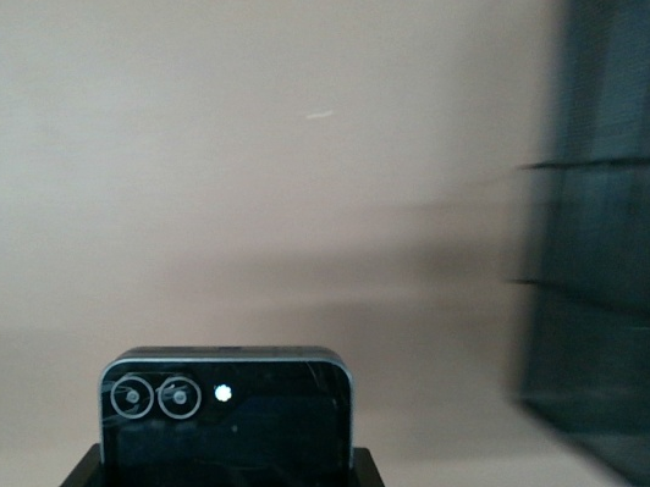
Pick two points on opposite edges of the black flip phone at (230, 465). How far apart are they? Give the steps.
Physical size ≈ 7.4 cm
Endpoints: (103, 465), (351, 465)
Size in the image = 351 - 103 = 248 px
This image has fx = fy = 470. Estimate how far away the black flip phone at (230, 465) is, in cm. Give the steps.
Depth = focal length · physical size / size in the image = 470 · 7.4 / 248 = 14.0 cm
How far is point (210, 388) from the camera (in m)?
0.139
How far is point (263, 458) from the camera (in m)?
0.139
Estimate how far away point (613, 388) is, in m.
0.284
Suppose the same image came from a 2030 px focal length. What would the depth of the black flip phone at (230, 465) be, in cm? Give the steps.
Depth = focal length · physical size / size in the image = 2030 · 7.4 / 248 = 60.6 cm
